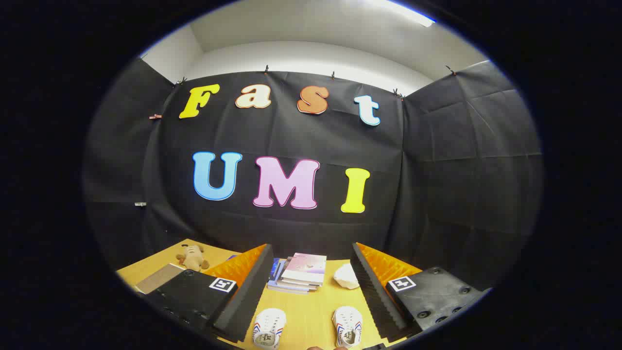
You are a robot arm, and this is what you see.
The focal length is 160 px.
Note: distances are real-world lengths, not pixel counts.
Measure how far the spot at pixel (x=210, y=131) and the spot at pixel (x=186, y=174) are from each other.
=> 35.3 cm or so.
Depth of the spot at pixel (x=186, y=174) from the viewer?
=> That's 78.8 cm.
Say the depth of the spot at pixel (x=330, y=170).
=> It's roughly 92.4 cm from the lens.
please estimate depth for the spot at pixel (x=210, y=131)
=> Maybe 80.9 cm.
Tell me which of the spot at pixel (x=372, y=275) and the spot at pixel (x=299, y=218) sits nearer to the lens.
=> The spot at pixel (x=372, y=275), it seems.
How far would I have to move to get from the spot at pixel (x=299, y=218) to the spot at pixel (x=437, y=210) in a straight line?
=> Around 80.7 cm.
